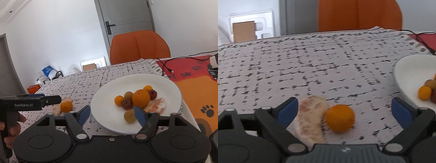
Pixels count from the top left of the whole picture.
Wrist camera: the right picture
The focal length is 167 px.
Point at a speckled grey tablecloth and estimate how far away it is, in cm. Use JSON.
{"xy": [280, 63], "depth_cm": 33.3}
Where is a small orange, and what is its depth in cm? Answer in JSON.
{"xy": [340, 118], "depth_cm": 19.7}
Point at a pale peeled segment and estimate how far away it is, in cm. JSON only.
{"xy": [310, 119], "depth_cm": 20.4}
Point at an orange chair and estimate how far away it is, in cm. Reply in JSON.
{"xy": [358, 6], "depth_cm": 81.3}
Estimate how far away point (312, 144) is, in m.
0.175
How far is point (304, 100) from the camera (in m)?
0.229
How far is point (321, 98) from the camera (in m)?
0.243
